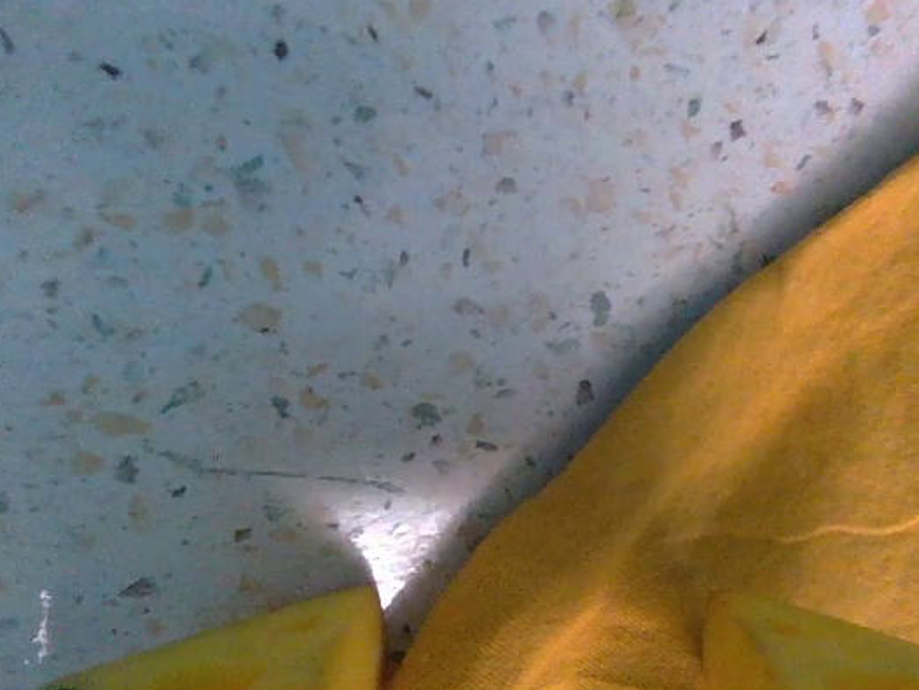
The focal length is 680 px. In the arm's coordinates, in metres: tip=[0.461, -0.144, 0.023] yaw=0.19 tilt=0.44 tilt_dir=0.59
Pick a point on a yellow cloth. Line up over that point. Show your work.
Yellow cloth: pixel (860, 446)
Going straight down, the gripper lands at: (542, 626)
Gap right in the image ≈ 0.055 m
Gap up in the image ≈ 0.018 m
Image right, in the arm's axes = (cos(yaw), sin(yaw)) = (cos(0.19), sin(0.19)) = (0.982, 0.189)
Image up, in the arm's axes = (-sin(yaw), cos(yaw)) = (-0.189, 0.982)
Move = gap right × image right + gap up × image up = 0.055 × (0.982, 0.189) + 0.018 × (-0.189, 0.982) = (0.051, 0.028) m
Goal = tip + move = (0.461, -0.144) + (0.051, 0.028) = (0.512, -0.116) m
Length of the move = √(0.051² + 0.028²) = 0.058 m
Already lined up (within 0.02 m)? 0.058 ≥ 0.02, so no
